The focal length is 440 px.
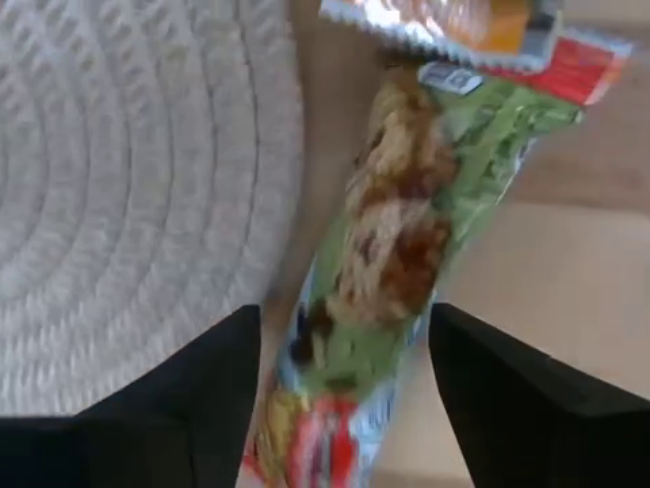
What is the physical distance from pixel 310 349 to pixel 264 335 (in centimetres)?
2.0

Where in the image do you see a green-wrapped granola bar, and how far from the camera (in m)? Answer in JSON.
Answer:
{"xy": [396, 251], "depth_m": 0.093}

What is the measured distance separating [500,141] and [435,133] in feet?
0.041

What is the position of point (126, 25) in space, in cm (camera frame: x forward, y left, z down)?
(9.4, 4.4, -4.8)

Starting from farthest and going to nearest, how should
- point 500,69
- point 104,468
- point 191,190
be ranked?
point 191,190, point 500,69, point 104,468

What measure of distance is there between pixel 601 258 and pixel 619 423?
0.067 meters

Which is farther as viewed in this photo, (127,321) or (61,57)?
(127,321)

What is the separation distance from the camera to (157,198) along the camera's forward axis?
0.108m

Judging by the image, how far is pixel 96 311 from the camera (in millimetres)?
120

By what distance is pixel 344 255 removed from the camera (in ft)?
0.322

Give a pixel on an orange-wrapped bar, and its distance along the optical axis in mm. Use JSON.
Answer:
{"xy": [458, 25], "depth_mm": 83}

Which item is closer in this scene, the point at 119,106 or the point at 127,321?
the point at 119,106

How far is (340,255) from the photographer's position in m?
0.099

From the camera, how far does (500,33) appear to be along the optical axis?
8.4cm

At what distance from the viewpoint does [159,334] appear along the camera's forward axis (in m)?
0.122

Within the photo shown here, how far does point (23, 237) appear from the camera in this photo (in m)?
0.113

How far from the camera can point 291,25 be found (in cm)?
9.4

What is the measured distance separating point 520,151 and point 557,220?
2.7 centimetres

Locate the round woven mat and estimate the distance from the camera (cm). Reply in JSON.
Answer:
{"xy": [53, 176], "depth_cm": 10.6}

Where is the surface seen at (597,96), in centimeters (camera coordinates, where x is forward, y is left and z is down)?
(8.8, -5.4, -2.9)
